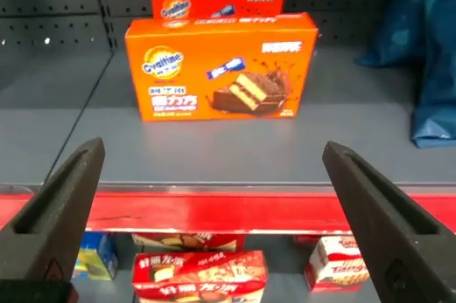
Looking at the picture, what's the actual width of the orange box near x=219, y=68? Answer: Probably around 9.9 cm.
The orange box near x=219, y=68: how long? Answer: close to 16.6 cm
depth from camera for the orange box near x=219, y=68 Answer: I'd say 27.1 cm.
